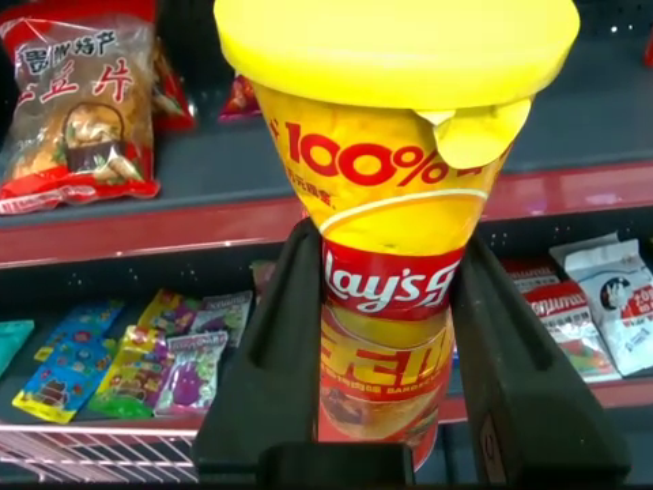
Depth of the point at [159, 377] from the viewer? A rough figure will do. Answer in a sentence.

The z-distance from the camera to the point at [159, 377] is 0.76 meters.

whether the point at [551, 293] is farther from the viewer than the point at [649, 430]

No.

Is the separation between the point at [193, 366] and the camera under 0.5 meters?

No.

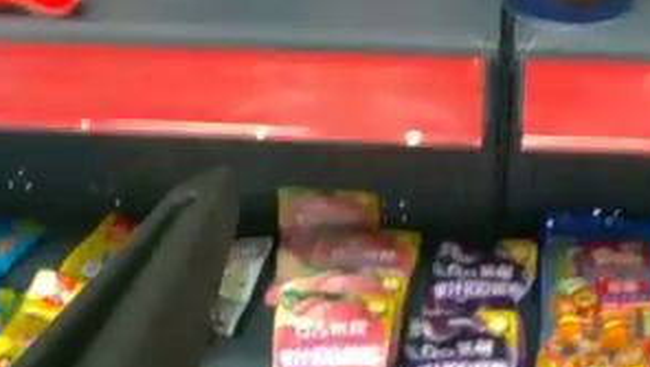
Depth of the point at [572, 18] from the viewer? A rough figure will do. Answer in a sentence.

The z-distance from the camera to the point at [572, 18] is 0.32 meters.

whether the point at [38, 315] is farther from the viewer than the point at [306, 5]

Yes.

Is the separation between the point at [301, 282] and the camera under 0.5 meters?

No.

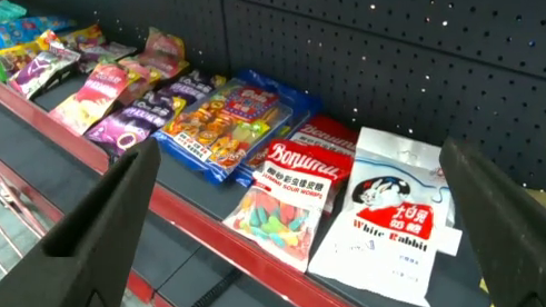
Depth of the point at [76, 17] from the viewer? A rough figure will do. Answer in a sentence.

The z-distance from the camera to the point at [76, 17] is 1.01 meters.

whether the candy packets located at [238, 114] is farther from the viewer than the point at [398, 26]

Yes.

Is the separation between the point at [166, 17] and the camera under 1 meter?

Yes.

